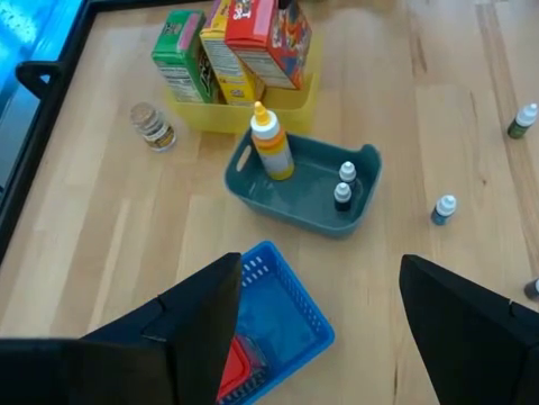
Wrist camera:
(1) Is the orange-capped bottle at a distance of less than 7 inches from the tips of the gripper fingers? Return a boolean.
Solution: false
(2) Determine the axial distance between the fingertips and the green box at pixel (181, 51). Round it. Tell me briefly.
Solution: Looks like 13 inches.
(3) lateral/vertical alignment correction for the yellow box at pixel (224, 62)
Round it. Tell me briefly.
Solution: You'd go 3 inches to the left and 3 inches up.
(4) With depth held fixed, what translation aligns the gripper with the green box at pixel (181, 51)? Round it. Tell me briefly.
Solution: That's 5 inches to the left and 3 inches up.
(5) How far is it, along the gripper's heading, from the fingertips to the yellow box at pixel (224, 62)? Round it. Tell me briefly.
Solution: Something like 14 inches.
